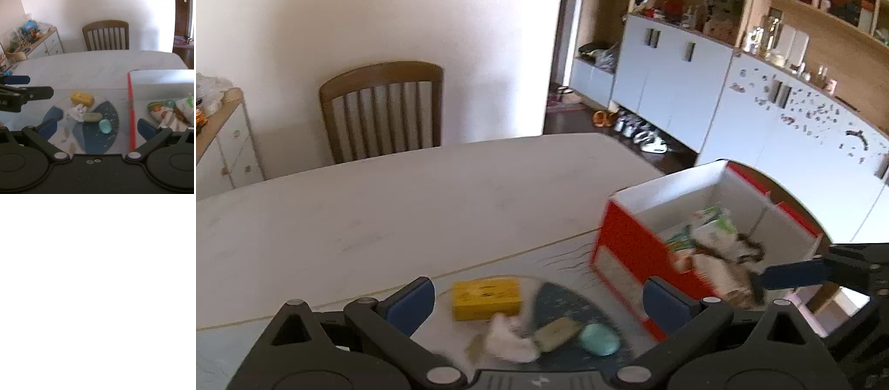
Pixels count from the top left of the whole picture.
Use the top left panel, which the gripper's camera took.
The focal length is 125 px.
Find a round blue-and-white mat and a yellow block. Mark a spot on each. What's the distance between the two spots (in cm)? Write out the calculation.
Round blue-and-white mat: pixel (99, 140), depth ≈ 30.5 cm
Yellow block: pixel (82, 98), depth ≈ 38.1 cm
Gap in the image plane ≈ 11.6 cm
Depth gap = 38.1 − 30.5 = 7.6 cm
Distance = √(gap in the image plane² + depth gap²) = √(11.6² + 7.6²) = 13.9 cm
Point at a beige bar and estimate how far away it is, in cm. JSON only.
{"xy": [92, 117], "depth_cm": 33.9}
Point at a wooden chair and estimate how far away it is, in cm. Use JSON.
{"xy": [105, 34], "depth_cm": 117.9}
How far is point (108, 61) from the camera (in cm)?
56.8
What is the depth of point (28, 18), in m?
1.114
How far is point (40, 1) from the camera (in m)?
0.992
